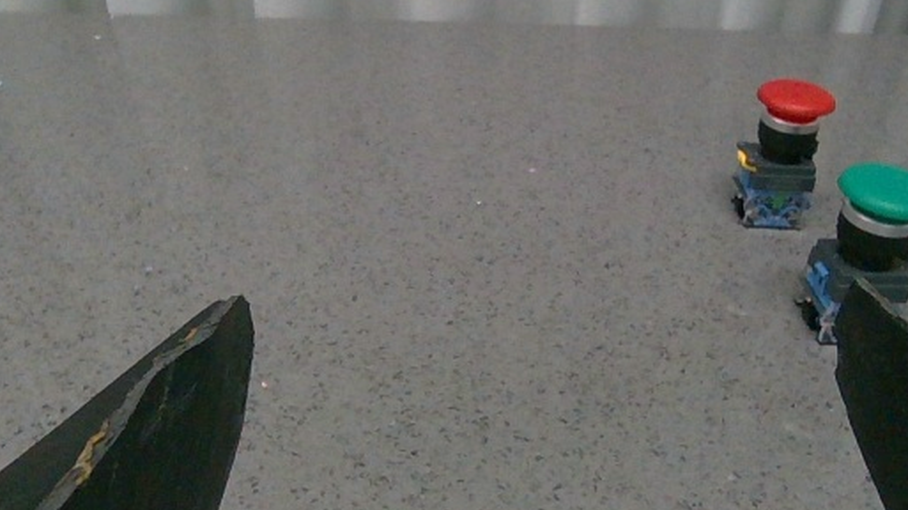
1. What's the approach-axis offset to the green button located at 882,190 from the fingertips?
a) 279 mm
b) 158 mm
b)
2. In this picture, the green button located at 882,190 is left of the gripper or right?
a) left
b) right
b)
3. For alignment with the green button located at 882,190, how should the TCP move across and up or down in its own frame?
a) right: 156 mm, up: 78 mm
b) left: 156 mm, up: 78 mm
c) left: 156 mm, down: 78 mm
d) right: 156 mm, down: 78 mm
d)
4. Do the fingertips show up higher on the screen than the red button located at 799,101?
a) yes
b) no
b)
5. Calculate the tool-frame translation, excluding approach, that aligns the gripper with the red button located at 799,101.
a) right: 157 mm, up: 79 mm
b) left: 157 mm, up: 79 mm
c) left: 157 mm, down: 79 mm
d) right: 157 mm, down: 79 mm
d)
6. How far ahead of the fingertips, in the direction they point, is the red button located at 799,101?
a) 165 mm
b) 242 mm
b)
